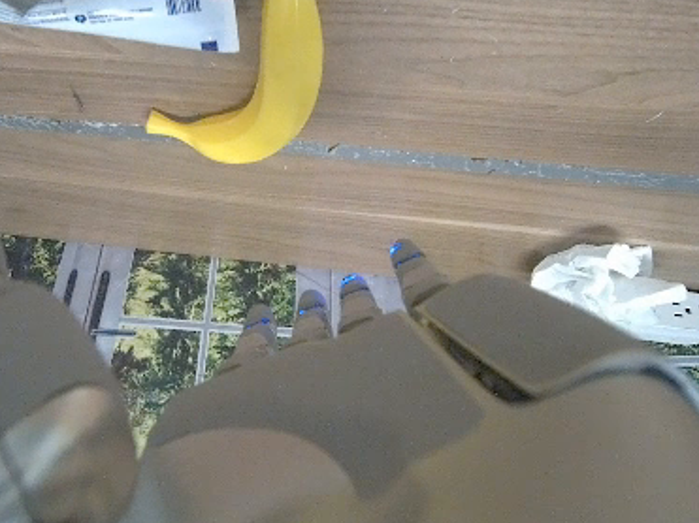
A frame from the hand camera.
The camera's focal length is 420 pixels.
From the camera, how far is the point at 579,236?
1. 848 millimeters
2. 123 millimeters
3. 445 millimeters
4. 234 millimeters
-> 3. 445 millimeters
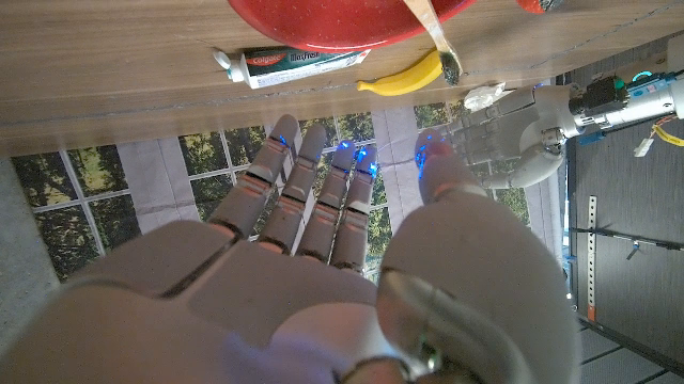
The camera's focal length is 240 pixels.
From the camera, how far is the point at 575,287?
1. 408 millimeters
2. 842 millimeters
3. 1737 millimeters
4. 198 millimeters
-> 3. 1737 millimeters
